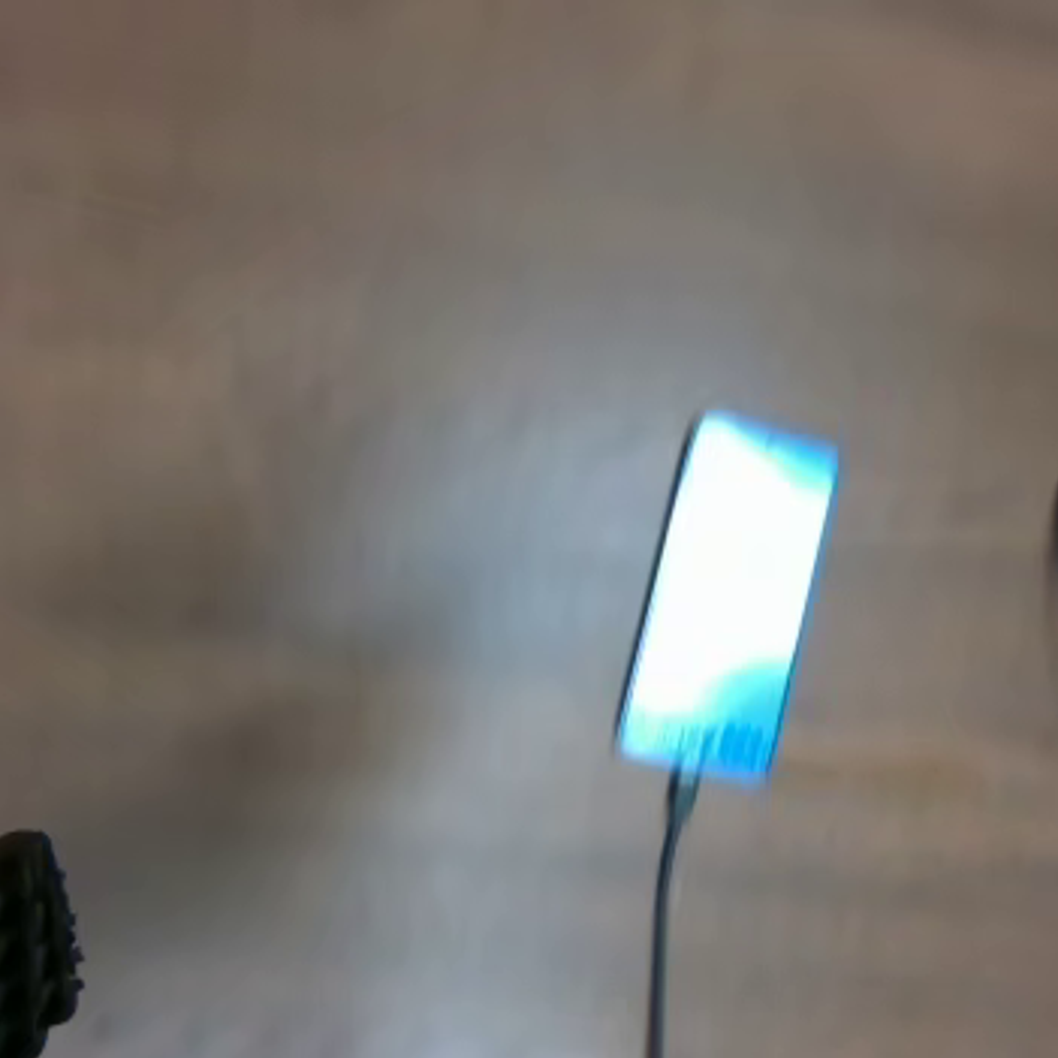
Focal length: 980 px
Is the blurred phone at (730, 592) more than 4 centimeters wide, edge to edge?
Yes.
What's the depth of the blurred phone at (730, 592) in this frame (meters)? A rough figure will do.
About 0.46 meters.
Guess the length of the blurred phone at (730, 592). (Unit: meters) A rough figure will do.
About 0.17 meters.
